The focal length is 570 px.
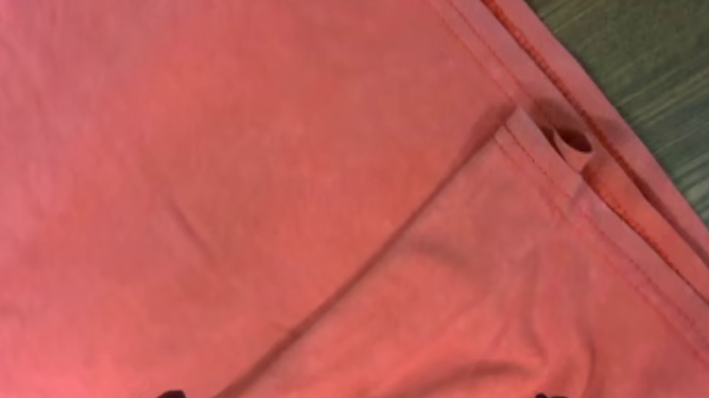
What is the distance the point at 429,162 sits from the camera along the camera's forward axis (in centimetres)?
22.7

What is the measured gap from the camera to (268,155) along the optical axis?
24.5cm

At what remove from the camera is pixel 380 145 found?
0.232 meters

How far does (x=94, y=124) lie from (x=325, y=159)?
0.113 meters

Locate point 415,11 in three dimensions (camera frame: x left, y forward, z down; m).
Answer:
(-0.024, 0.225, -0.074)

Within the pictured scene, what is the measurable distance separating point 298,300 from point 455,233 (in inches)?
2.87

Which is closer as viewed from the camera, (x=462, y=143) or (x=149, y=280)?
(x=462, y=143)

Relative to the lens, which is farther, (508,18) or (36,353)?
(36,353)

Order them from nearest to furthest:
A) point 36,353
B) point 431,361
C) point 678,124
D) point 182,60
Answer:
point 678,124 < point 431,361 < point 182,60 < point 36,353

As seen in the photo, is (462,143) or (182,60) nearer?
(462,143)

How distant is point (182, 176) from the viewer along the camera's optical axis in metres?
0.256

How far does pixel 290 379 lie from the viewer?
248 millimetres

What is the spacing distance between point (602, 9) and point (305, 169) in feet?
0.425

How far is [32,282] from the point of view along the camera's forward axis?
281 millimetres

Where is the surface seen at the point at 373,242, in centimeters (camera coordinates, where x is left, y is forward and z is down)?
(-0.8, 23.5, 1.8)

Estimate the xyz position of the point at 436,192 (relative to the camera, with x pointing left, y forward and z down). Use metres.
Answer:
(-0.033, 0.227, -0.002)

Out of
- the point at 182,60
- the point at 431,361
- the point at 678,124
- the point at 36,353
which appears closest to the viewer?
the point at 678,124

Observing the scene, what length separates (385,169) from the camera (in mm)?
232

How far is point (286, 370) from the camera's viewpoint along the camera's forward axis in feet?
0.814

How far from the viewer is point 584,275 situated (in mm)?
213

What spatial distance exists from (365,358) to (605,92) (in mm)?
141

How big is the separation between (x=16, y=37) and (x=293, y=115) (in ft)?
0.473

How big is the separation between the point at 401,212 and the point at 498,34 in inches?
3.08
